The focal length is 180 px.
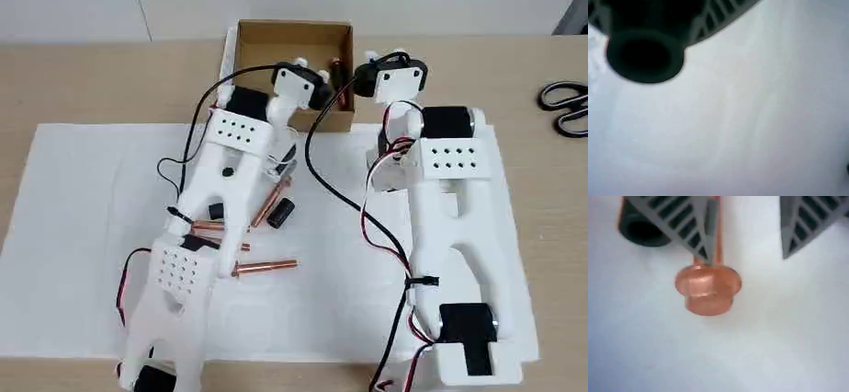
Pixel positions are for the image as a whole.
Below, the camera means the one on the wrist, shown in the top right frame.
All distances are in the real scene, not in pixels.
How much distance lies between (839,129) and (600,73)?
11.64 inches

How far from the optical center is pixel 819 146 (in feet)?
0.772

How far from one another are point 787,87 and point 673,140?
0.504ft

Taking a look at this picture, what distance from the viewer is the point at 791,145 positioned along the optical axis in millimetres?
235

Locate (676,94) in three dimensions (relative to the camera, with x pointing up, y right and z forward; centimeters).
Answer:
(0.5, -5.5, 21.8)

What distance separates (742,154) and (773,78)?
0.103 meters

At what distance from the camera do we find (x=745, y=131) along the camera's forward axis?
229 mm

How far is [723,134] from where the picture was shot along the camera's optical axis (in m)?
0.230

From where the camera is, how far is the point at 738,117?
0.739ft

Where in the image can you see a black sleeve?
(645,57)

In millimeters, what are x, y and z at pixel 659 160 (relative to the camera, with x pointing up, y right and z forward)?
(-78, -81, 234)

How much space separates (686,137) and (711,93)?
65mm

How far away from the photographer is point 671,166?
9.30 inches

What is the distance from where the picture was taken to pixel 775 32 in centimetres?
20.6

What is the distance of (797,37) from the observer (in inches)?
8.15
